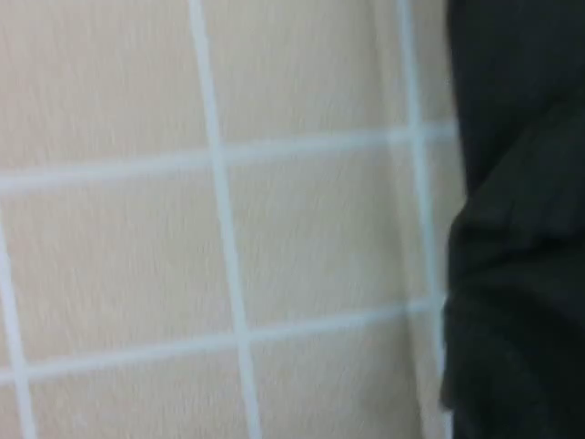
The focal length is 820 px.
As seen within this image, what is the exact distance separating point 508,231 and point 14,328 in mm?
104

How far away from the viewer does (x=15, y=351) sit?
17.8cm

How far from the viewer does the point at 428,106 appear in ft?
0.602

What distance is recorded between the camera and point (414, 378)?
0.611 feet

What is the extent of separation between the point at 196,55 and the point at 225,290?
0.163 ft

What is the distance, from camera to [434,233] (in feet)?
0.608

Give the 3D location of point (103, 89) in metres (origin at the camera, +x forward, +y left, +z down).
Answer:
(0.176, 0.038, -0.026)

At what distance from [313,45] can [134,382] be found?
0.267ft

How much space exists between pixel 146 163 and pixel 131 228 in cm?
1.4

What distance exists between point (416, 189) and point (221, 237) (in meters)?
0.044

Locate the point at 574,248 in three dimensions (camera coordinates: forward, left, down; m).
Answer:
(0.169, -0.060, 0.006)

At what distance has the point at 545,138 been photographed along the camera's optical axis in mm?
167

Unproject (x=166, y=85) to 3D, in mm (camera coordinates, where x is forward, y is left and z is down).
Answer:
(177, 26, -28)

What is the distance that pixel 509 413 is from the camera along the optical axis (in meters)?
0.164

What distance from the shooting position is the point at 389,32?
18.1 centimetres

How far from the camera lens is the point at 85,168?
177mm

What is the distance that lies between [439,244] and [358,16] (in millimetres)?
53

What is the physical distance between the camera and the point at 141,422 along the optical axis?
0.594ft
